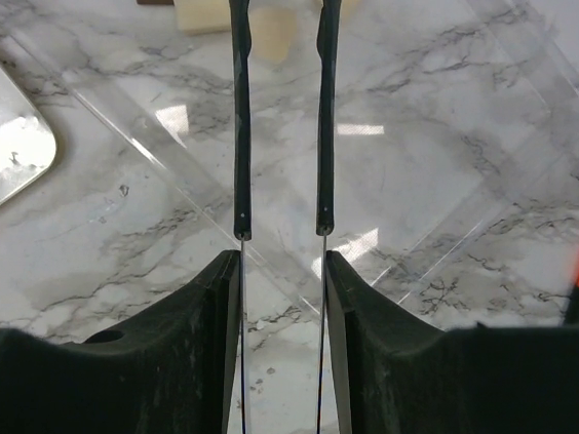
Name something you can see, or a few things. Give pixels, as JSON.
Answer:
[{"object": "clear plastic sheet", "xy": [461, 113]}]

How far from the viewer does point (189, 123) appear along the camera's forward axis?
266 mm

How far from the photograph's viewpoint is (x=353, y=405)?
70 millimetres

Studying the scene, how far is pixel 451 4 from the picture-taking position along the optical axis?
0.26 metres

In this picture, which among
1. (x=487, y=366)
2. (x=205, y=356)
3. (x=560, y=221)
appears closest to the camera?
(x=487, y=366)

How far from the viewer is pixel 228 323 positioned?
116 mm

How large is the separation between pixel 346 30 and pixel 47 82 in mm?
196

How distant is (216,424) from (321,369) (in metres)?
0.22

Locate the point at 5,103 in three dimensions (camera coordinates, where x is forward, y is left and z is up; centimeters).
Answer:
(25.5, 18.0, 7.2)

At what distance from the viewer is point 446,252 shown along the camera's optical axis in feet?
0.97

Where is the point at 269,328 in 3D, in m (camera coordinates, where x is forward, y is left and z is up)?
(0.295, 0.014, -0.081)

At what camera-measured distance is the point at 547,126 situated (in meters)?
0.28

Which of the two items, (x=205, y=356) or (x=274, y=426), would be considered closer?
(x=205, y=356)

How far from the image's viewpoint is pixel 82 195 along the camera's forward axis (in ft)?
0.89

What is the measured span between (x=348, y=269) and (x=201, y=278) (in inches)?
1.71

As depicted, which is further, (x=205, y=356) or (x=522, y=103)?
(x=522, y=103)

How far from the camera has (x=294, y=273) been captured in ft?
0.95

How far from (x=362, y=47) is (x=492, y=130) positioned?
0.11 meters
